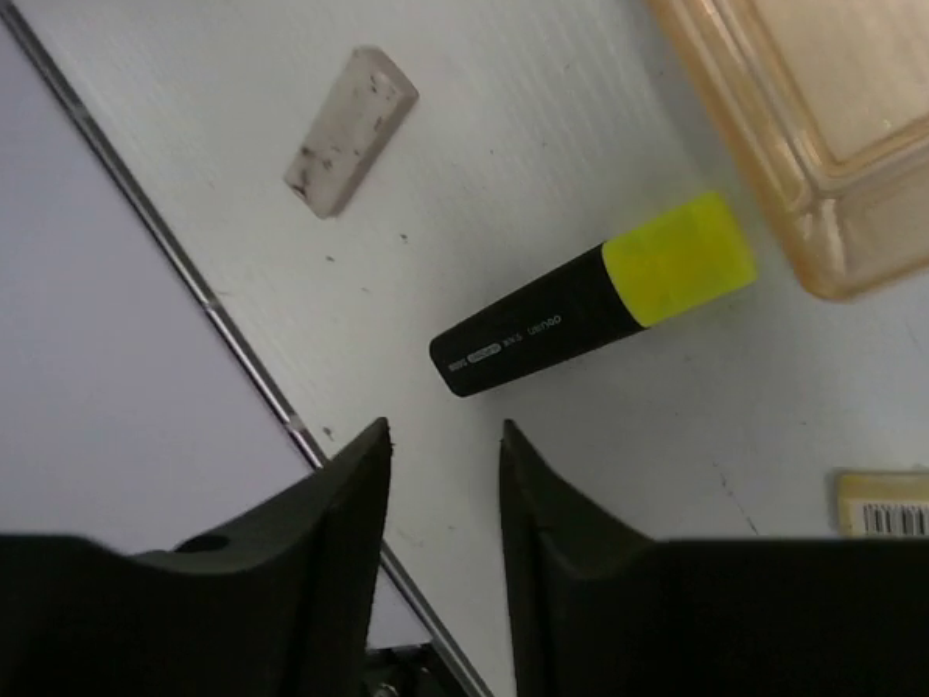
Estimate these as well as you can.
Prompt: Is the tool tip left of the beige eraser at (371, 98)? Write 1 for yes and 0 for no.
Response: 0

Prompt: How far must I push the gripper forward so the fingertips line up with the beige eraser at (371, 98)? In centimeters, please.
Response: 9 cm in the pointing direction.

